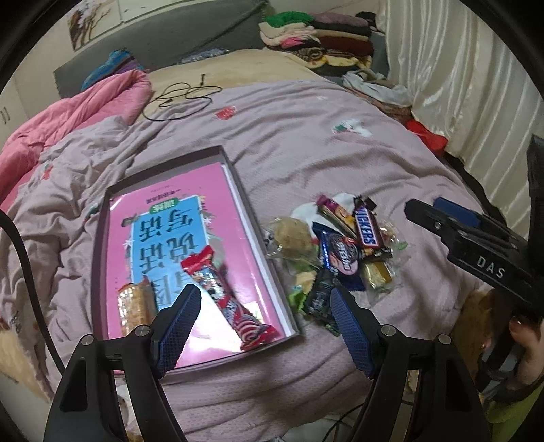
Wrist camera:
measured depth of the spot at pixel (x=159, y=151) (centimetres):
37.0
the spot at pixel (x=431, y=128) vs the spot at pixel (x=328, y=67) farther:
spot at pixel (x=328, y=67)
the spot at pixel (x=245, y=114) depth (from camera) (centimetres):
43.5
depth of the spot at pixel (x=99, y=231) (centimetres):
24.3
the spot at pixel (x=136, y=227) compared to the spot at pixel (x=334, y=379), nearer:
spot at pixel (x=334, y=379)
the spot at pixel (x=334, y=379) distance from the spot at pixel (x=99, y=231) (centimetres):
36.5
the spot at pixel (x=431, y=128) to the spot at pixel (x=328, y=67) straight line (centimetres):
88.2
spatial distance the spot at pixel (x=136, y=227) to the spot at pixel (x=159, y=151) (centimetres):
19.2
